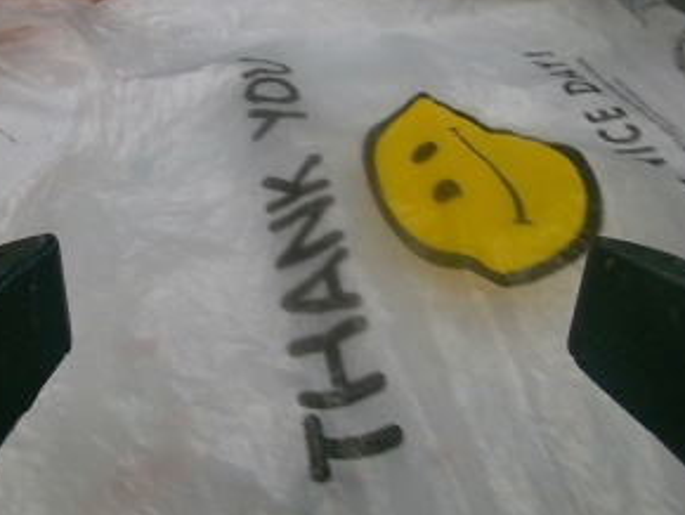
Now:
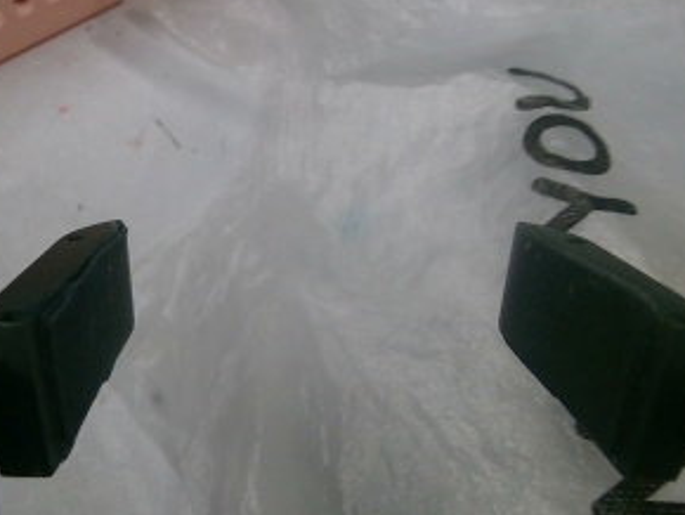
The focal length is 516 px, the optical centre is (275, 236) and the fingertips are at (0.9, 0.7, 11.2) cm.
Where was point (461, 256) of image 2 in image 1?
[204, 159]
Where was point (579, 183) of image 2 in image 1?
[277, 108]
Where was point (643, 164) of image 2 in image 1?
[323, 98]
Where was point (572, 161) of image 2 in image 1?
[272, 98]
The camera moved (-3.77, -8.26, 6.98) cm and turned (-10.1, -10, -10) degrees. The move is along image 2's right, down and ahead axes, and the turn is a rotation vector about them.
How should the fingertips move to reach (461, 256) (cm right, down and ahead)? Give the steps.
In image 1: (204, 159)
Lens distortion: small
With the camera's turn undone = (204, 159) rotated by (10.1, 10, 10) degrees = (316, 60)
Disparity in y = 60 − 256 = -196 px
Pixels from centre = 60 − 236 = -176 px
Depth = (focal length × move down − pixels from centre × move ahead) ÷ disparity = (516 × (-8.26) − (-176) × 6.98) ÷ (-196) = (-4262.16 − (-1228.48)) ÷ (-196) = -3033.68 ÷ (-196) = 15.5 cm
Right of the camera = (x − centre x) × depth ÷ focal length = (461 − 275) × 15.5 ÷ 516 = 5.6 cm
Down from the camera = (y − centre y) × depth ÷ focal length = (256 − 236) × 15.5 ÷ 516 = 0.6 cm
Offset = (right, down, depth) − fingertips = (5.6, 0.6, 15.5) − (0.9, 0.7, 11.2) = (4.7, -0.1, 4.3) cm
Between the fingers? no
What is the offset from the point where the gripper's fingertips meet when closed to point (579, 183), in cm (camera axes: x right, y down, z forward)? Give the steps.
In image 1: (277, 108)
Lens distortion: small
With the camera's turn undone = (277, 108) rotated by (10.1, 10, 10) degrees = (404, 13)
Disparity in x = 404 − 579 = -175 px
Pixels from centre = 404 − 275 = 129 px
Depth = (focal length × move right − pixels from centre × move ahead) ÷ disparity = (516 × (-3.77) − 129 × 6.98) ÷ (-175) = (-1945.32 − 900.42) ÷ (-175) = -2845.74 ÷ (-175) = 16.3 cm
Right of the camera = (x − centre x) × depth ÷ focal length = (579 − 275) × 16.3 ÷ 516 = 9.6 cm
Down from the camera = (y − centre y) × depth ÷ focal length = (183 − 236) × 16.3 ÷ 516 = -1.7 cm
Offset = (right, down, depth) − fingertips = (9.6, -1.7, 16.3) − (0.9, 0.7, 11.2) = (8.7, -2.4, 5.1) cm
Between the fingers? no
